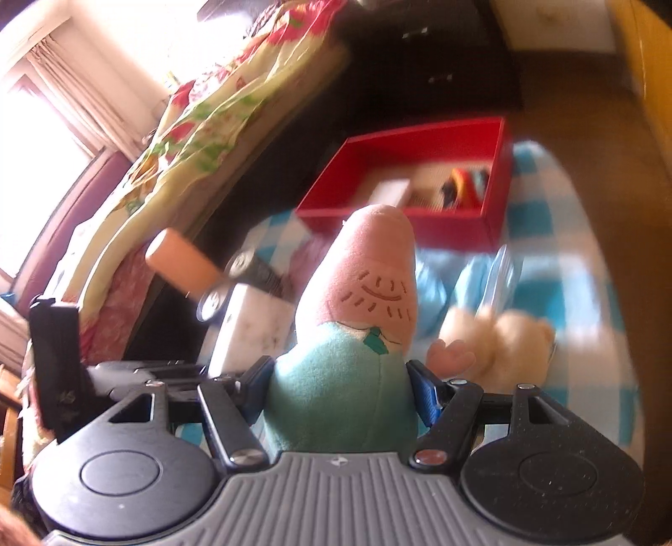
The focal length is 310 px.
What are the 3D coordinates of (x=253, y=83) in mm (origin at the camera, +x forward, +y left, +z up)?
(773, 260, 636)

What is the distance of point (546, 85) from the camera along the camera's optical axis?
0.789 meters

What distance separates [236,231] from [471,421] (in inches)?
29.07

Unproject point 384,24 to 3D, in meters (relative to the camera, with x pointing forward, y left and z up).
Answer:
(0.732, -0.148, 0.869)

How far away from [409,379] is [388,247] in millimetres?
56

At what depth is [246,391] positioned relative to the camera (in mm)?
98

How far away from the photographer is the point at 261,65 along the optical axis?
84.5cm

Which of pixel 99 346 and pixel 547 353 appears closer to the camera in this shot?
pixel 547 353

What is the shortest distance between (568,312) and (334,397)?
0.259m

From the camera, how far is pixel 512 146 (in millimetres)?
352

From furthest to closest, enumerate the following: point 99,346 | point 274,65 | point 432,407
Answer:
point 274,65
point 99,346
point 432,407

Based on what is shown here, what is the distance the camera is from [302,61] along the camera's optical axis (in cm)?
74.8

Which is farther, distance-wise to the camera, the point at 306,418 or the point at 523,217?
the point at 523,217

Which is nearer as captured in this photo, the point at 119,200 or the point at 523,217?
the point at 523,217

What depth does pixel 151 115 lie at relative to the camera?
2261 millimetres

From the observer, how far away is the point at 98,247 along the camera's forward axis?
60.9cm

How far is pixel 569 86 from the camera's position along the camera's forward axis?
2.392ft

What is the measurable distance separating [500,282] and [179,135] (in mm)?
978

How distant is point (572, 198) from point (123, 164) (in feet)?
10.162

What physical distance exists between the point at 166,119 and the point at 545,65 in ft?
5.837

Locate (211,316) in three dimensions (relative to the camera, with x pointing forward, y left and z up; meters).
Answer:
(0.341, 0.147, -0.027)

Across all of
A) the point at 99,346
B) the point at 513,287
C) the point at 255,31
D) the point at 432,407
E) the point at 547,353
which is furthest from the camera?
the point at 255,31

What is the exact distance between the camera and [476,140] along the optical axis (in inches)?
14.74
